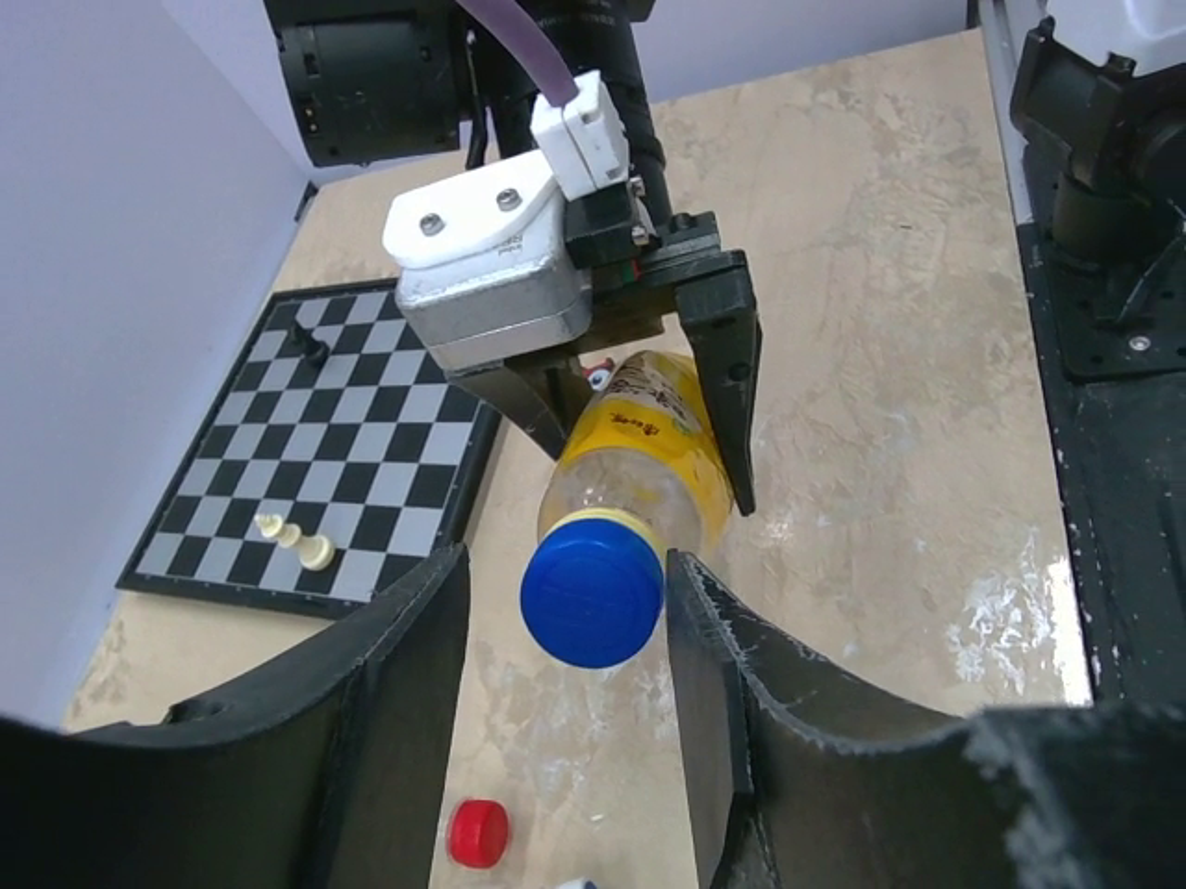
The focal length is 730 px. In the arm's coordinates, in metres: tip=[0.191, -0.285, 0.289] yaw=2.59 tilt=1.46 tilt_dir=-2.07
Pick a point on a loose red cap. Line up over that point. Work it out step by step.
Loose red cap: at (479, 836)
Spot straight below the gripper: (576, 580)
Error right in the image: about -0.152 m
Error up in the image: about -0.020 m
Image right, in the arm's axes = (cos(yaw), sin(yaw)) = (cos(2.59), sin(2.59)) = (-0.852, 0.524)
Image up, in the arm's axes = (-sin(yaw), cos(yaw)) = (-0.524, -0.852)
Move = error right * image right + error up * image up = -0.152 * (-0.852, 0.524) + (-0.020) * (-0.524, -0.852) = (0.140, -0.063) m
Target = tip + move = (0.191, -0.285) + (0.140, -0.063) = (0.331, -0.348) m
Length of the move = sqrt(0.140^2 + (-0.063)^2) = 0.154 m
Lined up already (within 0.02 m)? 0.154 >= 0.02, so no
